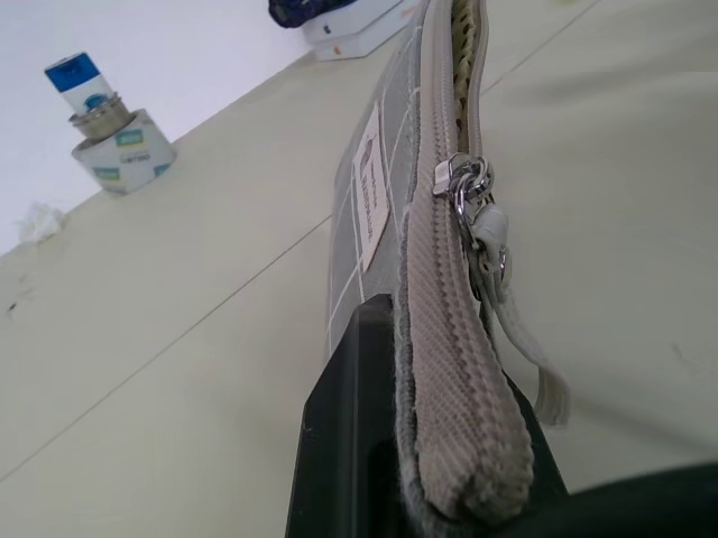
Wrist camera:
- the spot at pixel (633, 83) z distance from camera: 25.7cm
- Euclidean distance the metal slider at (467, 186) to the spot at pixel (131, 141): 51.5cm
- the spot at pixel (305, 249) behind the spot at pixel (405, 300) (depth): 20.8cm
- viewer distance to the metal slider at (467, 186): 7.7cm
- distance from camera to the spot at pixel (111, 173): 49.8cm
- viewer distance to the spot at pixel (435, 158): 8.6cm
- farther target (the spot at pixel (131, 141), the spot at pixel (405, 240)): The spot at pixel (131, 141)
